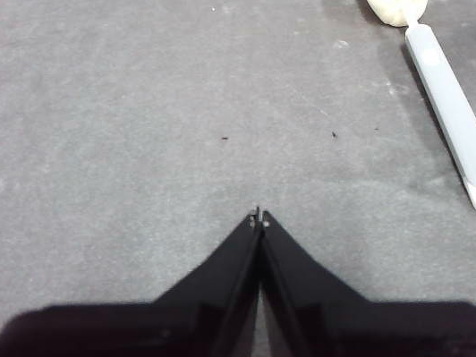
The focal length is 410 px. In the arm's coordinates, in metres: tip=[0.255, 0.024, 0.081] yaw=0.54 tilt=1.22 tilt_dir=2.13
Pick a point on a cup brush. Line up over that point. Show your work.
Cup brush: pixel (440, 88)
Going straight down, the gripper lands at: (271, 326)
Offset right in the image: about 0.114 m
Offset up in the image: about 0.137 m
Image right, in the arm's axes = (cos(yaw), sin(yaw)) = (cos(0.54), sin(0.54)) = (0.858, 0.514)
Image up, in the arm's axes = (-sin(yaw), cos(yaw)) = (-0.514, 0.858)
Move = offset right * image right + offset up * image up = 0.114 * (0.858, 0.514) + 0.137 * (-0.514, 0.858) = (0.027, 0.176) m
Goal = tip + move = (0.255, 0.024) + (0.027, 0.176) = (0.282, 0.200) m
Distance to move = sqrt(0.027^2 + 0.176^2) = 0.178 m
Already lined up (within 0.02 m)? 0.178 >= 0.02, so no
